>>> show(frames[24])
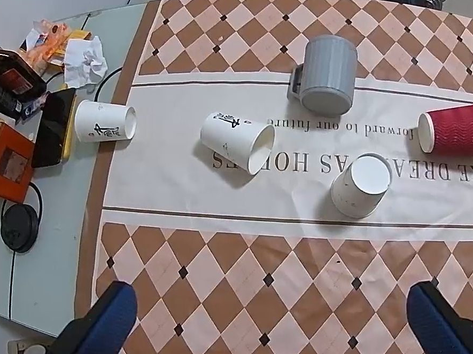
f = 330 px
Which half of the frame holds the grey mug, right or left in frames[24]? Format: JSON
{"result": "right"}
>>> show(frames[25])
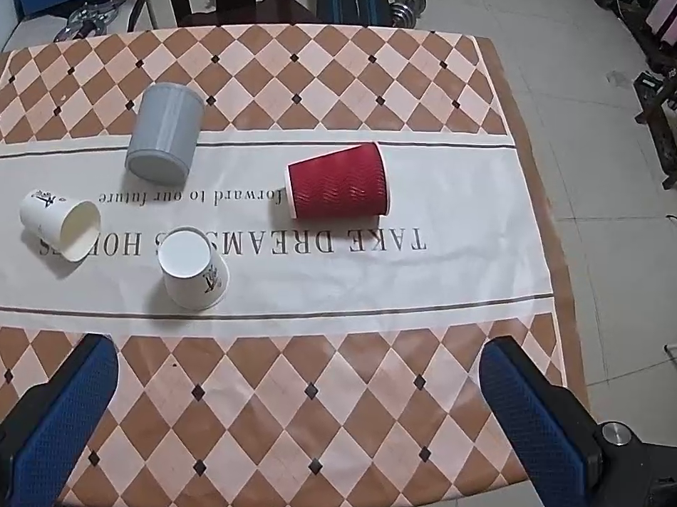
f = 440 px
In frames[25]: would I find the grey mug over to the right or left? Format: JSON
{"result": "left"}
